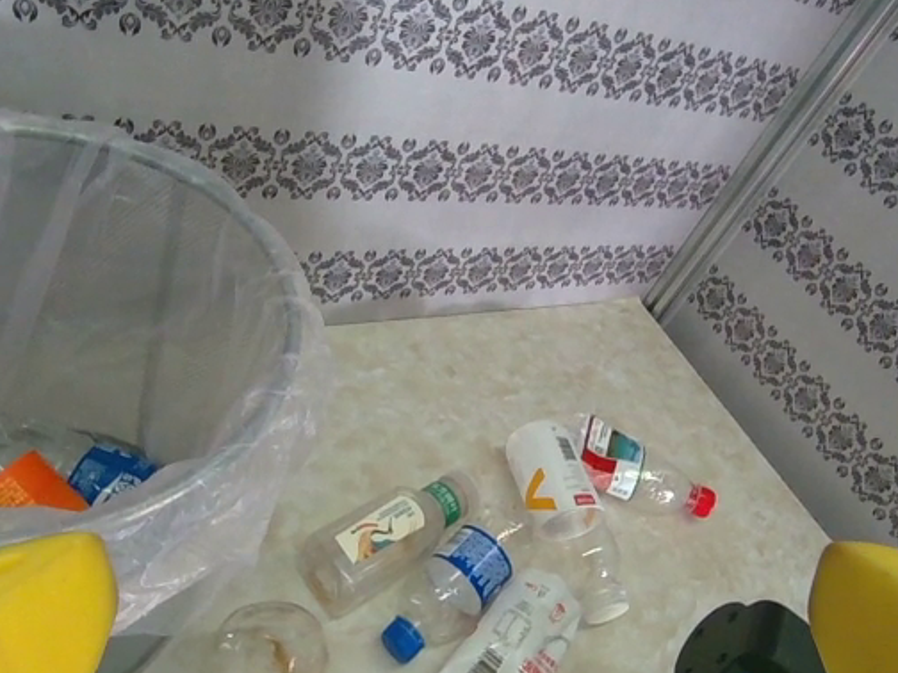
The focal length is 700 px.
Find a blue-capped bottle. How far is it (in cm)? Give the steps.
Pixel: (451, 591)
Edges: (392, 656), (522, 517)
Apparent size = √((522 − 392)² + (656 − 517)²) = 190 px
Actual size ≈ 16.2 cm
Distance = focal length × actual size ÷ apparent size = 700 × 16.2 ÷ 190 = 59.7 cm
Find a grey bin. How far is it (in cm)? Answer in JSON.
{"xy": [89, 285], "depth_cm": 46.1}
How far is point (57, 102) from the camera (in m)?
0.48
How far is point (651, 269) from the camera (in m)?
0.99
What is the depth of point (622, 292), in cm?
100.0
